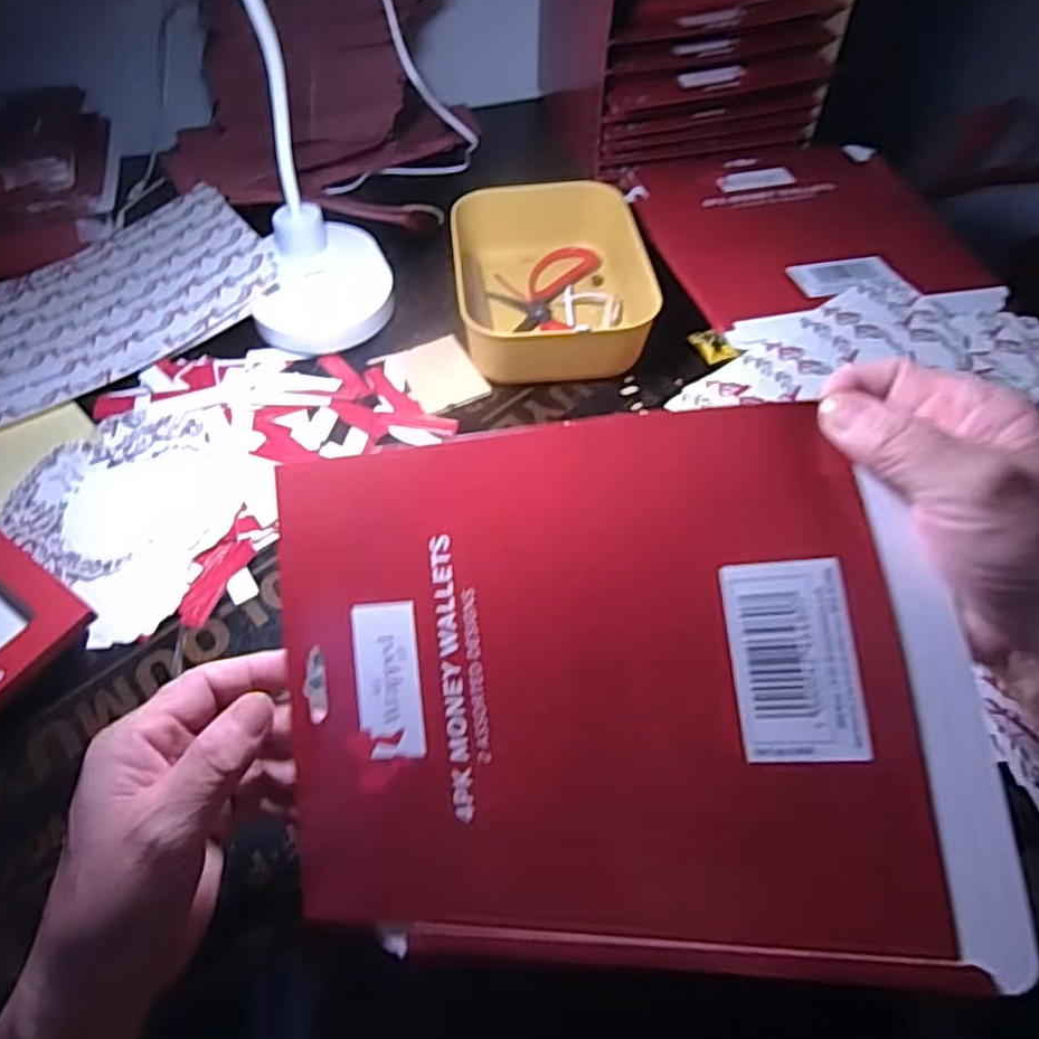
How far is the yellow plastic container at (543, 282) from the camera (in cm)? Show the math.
Edges: (454, 287), (661, 289)
Actual size ≈ 16.3 cm
Size in pixels = √((661 - 454)² + (289 - 287)²) = 207 px
Focal length ≈ 740 px
Depth = focal length × actual size / size in pixels = 740 × 16.3 / 207 = 58.3 cm
